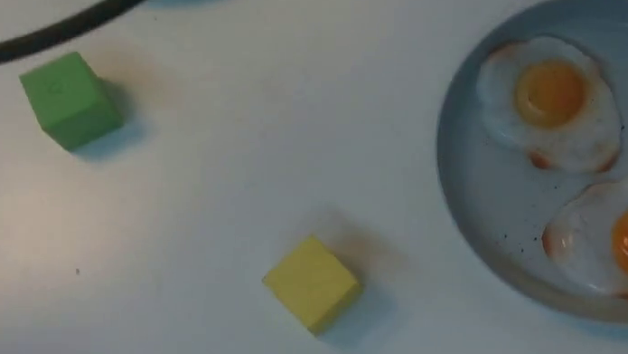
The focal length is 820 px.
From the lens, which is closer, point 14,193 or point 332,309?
point 332,309

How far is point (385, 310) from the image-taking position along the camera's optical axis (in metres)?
0.43

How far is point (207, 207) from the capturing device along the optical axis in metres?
0.46

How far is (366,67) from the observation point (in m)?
0.48

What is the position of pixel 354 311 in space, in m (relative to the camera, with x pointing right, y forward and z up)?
(0.022, 0.433, -0.072)

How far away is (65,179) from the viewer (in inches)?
18.79

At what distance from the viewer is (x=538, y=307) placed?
0.42m

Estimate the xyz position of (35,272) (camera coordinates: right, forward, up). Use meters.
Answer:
(-0.153, 0.462, -0.053)

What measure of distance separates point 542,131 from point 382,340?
14.2 centimetres

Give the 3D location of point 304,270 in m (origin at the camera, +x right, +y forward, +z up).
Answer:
(-0.004, 0.405, -0.046)

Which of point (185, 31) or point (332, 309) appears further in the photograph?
point (185, 31)

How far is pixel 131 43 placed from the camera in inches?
19.64

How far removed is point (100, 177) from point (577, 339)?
0.908 feet

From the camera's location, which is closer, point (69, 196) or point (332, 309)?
point (332, 309)

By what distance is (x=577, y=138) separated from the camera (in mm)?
437

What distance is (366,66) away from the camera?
47.6cm

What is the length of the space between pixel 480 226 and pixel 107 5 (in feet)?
0.84

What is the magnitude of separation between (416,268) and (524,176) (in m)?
0.08

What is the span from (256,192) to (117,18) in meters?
0.14

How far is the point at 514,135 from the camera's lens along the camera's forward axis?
0.44 meters

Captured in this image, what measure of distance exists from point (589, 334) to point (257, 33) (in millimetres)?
254
